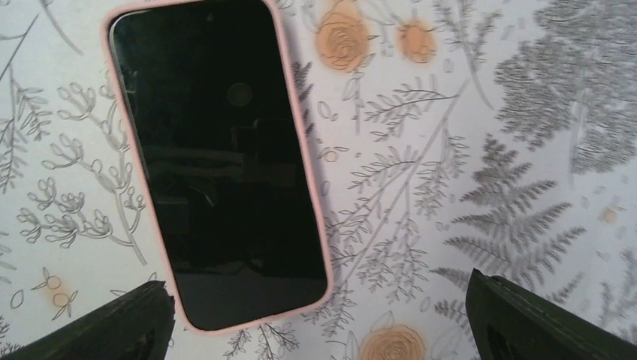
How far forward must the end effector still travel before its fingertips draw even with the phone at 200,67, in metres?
0.075 metres.

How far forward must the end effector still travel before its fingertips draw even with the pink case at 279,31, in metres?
0.088 metres.

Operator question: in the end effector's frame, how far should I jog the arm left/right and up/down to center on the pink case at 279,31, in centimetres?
2.2 centimetres left, 7.1 centimetres up.

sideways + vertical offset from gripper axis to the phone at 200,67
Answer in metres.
0.056 metres left, 0.057 metres up.

